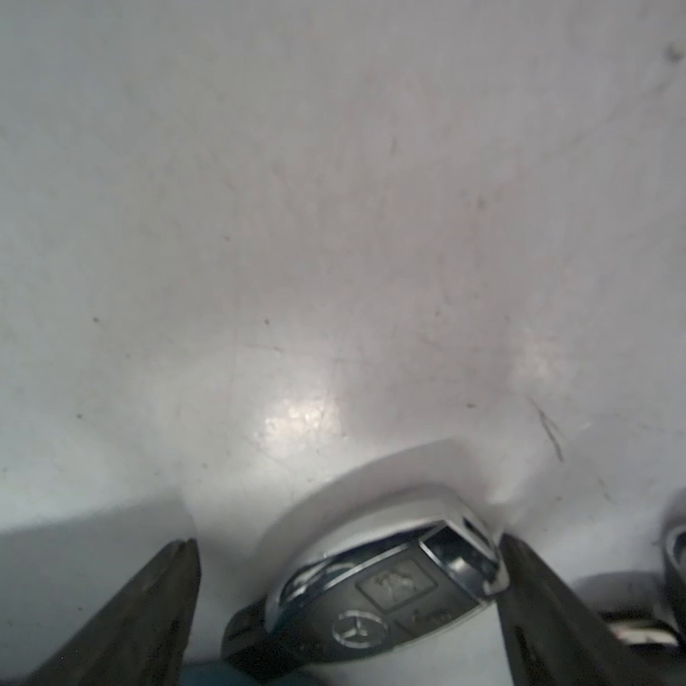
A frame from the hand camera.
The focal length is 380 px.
How far is the car key at (381, 587) from me, looking through this camera? Reply in plain English. The photo places the car key at (381, 587) at a depth of 8.3cm.
Tell me the sideways distance I'd have to cover to line up with the car key at (381, 587). Reply in plain English. The horizontal offset in the image from the tool tip to the car key at (381, 587) is 0.7cm to the right.
